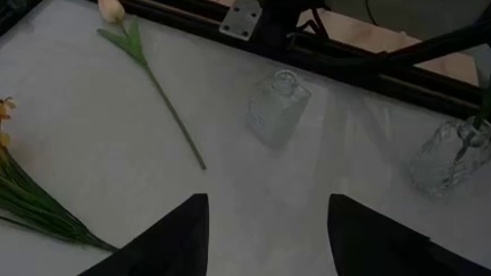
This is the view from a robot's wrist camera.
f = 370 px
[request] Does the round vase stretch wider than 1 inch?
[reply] yes
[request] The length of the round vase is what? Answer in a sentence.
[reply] The object referred to as the round vase is roughly 4.4 inches long.
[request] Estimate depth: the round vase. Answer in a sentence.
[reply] The depth of the round vase is 16.9 inches.
